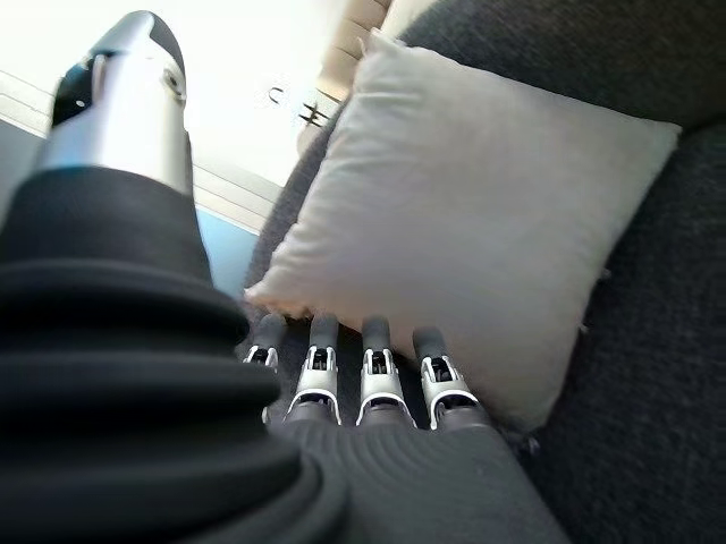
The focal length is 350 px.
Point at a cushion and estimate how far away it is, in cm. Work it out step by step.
Position in the image: (472, 218)
Opposite edges: (329, 150), (596, 277)
Span in pixels = √((596 − 329)² + (277 − 150)²) = 296 px
Real span ≈ 33.4 cm
Depth = focal length × real span / span in pixels = 350 × 33.4 / 296 = 39.5 cm
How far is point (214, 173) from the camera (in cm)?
160.6
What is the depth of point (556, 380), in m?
0.394
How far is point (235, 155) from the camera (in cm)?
162.8
